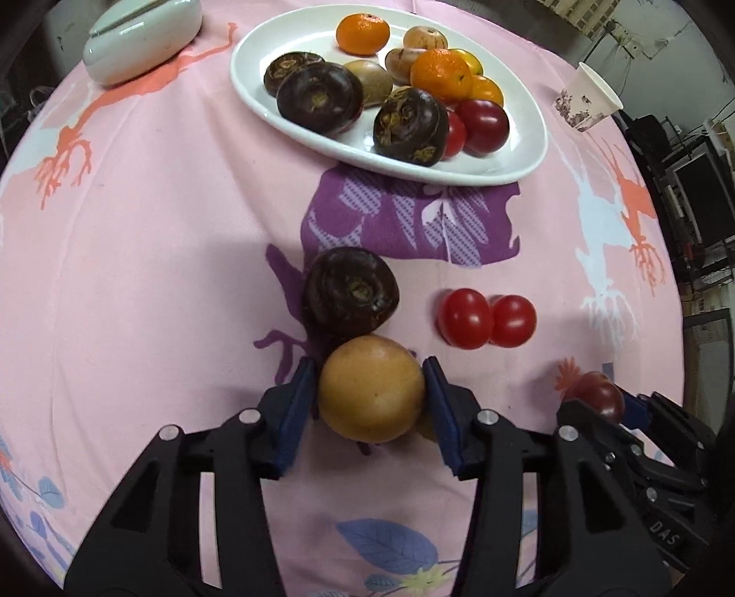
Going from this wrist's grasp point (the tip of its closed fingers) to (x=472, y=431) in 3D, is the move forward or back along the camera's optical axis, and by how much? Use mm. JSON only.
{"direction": "back", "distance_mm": 56}

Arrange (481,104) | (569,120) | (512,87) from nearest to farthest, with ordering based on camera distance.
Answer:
1. (481,104)
2. (512,87)
3. (569,120)

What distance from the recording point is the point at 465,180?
130 millimetres

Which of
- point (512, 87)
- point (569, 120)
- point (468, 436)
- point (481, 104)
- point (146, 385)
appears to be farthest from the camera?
point (569, 120)

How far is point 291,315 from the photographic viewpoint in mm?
123

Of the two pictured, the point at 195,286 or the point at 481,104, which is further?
the point at 481,104

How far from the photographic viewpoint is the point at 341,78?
108mm

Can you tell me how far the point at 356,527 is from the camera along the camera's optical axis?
0.111 metres

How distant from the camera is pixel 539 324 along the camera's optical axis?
16.2cm

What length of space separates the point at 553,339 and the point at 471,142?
14.5cm

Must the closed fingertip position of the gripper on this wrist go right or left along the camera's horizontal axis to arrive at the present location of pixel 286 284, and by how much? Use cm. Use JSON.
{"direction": "left", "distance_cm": 3.7}

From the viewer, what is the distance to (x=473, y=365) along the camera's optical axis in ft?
0.475

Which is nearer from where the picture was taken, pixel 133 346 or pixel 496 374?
pixel 133 346

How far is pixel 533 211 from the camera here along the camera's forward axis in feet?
0.606

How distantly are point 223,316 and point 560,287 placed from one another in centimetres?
21.8

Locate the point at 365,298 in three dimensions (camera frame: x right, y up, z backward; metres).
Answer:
(-0.001, -0.003, -0.121)

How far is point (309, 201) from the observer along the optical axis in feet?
0.480

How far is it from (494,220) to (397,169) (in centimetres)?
8.6

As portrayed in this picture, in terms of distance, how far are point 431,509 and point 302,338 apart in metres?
0.120

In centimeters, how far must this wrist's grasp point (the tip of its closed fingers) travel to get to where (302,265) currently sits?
5.8

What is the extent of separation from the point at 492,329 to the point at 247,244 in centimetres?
12.9

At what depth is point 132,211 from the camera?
4.69 inches

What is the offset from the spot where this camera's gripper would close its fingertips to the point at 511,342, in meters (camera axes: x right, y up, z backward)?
(0.076, 0.008, -0.004)

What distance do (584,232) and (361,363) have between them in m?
0.231

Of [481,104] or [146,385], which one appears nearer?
[146,385]

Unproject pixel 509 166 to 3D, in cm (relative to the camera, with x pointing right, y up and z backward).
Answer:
(9.9, 8.8, -16.6)

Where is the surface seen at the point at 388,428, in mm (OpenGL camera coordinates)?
(8, -53, -100)
